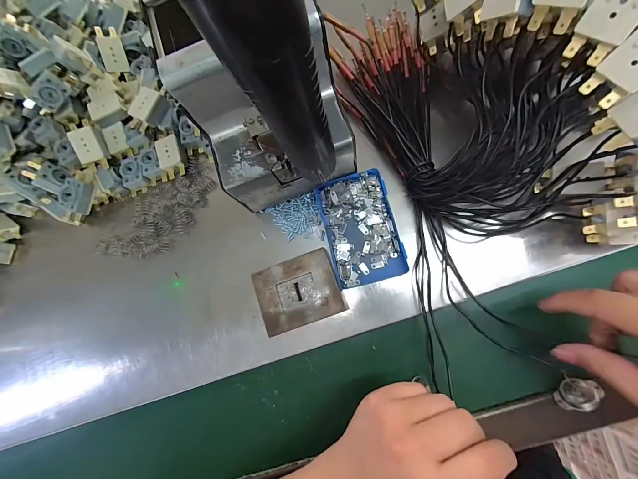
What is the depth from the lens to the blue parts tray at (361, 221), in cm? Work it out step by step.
Edge pixels: (347, 175), (376, 282)
Physical span across the line of sight ~ 11.5 cm
Apparent span = sqrt((376 - 347)**2 + (282 - 175)**2) = 111 px
Focal length ~ 290 px
Distance = focal length * physical span / apparent span = 290 * 11.5 / 111 = 30.0 cm
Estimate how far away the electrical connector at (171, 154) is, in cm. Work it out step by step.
Edge pixels: (160, 138), (174, 177)
Physical span across the line of sight ~ 5.0 cm
Apparent span = sqrt((174 - 160)**2 + (177 - 138)**2) = 41 px
Distance = focal length * physical span / apparent span = 290 * 5.0 / 41 = 35.4 cm
